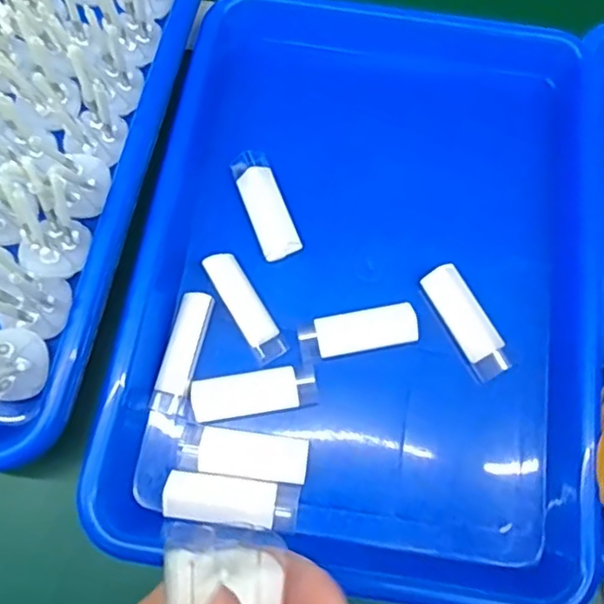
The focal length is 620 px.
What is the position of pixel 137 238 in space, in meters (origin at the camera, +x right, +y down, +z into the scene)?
(-0.090, -0.035, 0.340)

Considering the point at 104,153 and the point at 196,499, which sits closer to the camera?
the point at 196,499

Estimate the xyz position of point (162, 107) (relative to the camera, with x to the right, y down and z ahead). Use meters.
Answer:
(-0.081, -0.114, 0.357)

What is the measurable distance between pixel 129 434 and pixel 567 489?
0.225m

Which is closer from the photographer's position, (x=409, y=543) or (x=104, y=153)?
(x=409, y=543)

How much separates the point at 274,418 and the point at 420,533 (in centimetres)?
9.5

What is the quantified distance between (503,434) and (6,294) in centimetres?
27.0

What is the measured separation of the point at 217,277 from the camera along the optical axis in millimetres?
343

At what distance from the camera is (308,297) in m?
0.354

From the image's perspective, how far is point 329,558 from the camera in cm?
32.4

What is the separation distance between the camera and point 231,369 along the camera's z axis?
34.3 centimetres

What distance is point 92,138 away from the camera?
0.358 m

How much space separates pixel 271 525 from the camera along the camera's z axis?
32.1cm

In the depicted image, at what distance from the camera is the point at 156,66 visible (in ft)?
1.172

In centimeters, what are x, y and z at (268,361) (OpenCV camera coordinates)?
(-1.8, 3.3, 34.6)

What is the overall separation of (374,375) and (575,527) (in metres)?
0.123

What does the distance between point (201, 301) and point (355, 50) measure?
0.200 m

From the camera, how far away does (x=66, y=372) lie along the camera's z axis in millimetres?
313

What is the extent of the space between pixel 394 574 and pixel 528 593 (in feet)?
0.214

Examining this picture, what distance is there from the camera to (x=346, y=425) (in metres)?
0.336
